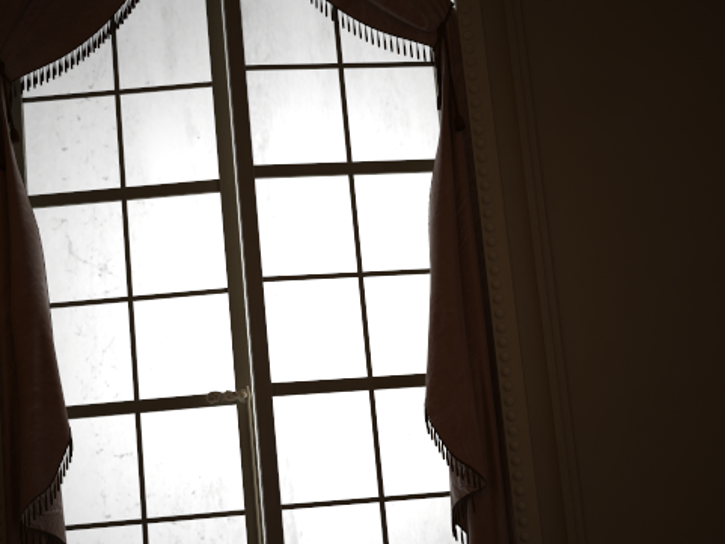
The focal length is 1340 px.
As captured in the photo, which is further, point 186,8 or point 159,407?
point 186,8

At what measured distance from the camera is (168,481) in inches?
145

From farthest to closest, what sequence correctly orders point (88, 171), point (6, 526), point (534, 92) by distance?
1. point (88, 171)
2. point (534, 92)
3. point (6, 526)

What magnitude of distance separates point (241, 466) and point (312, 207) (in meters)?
0.75

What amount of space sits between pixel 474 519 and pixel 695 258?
0.87 metres

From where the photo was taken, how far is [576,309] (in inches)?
138

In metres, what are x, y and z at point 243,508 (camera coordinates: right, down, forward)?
(-0.33, 0.66, 3.68)

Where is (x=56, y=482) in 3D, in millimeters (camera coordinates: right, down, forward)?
(-792, 546, 3414)

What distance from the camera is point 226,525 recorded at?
366 centimetres

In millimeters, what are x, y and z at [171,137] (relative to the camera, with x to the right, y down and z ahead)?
(-559, -391, 3902)

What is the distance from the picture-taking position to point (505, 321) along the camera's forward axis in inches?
139

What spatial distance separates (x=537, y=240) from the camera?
353cm

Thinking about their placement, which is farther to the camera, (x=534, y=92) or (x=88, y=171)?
(x=88, y=171)

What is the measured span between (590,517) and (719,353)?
0.52 metres

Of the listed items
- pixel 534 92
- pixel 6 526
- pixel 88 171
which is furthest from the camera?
pixel 88 171

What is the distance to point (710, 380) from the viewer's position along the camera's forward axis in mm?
3367

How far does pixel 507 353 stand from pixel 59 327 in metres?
1.27

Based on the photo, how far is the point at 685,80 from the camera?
3523 mm

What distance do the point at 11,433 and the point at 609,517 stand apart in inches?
60.4

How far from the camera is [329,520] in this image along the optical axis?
141 inches

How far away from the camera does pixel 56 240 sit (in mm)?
3829

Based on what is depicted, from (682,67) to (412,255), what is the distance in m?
0.89

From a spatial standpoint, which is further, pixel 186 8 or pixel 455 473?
pixel 186 8
